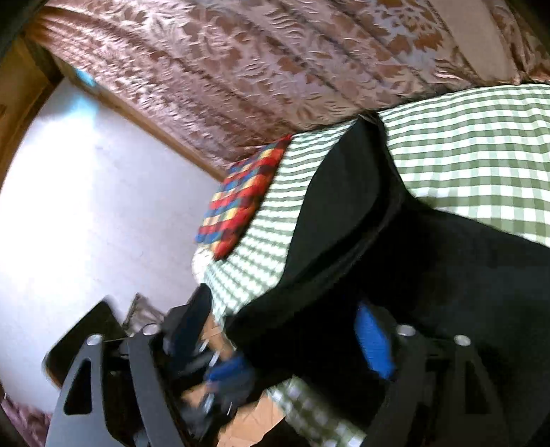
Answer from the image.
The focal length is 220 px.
3D dist point 314,159 to point 197,161:
146 centimeters
far object point 237,131 vs point 393,118:
point 237,131
point 132,149 camera depth:
148 centimeters
point 183,266 distance from lens:
177 centimeters
